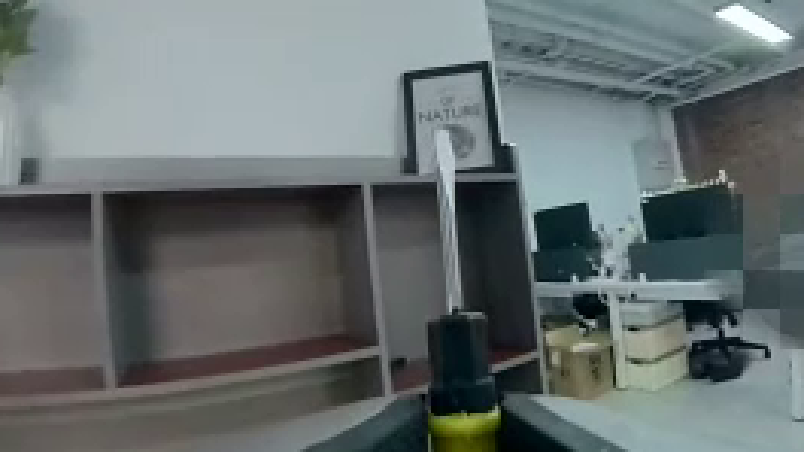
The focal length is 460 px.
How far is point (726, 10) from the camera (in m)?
2.917
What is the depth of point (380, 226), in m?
0.727
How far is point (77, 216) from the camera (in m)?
0.489
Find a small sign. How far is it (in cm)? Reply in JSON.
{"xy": [447, 98], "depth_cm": 77.4}
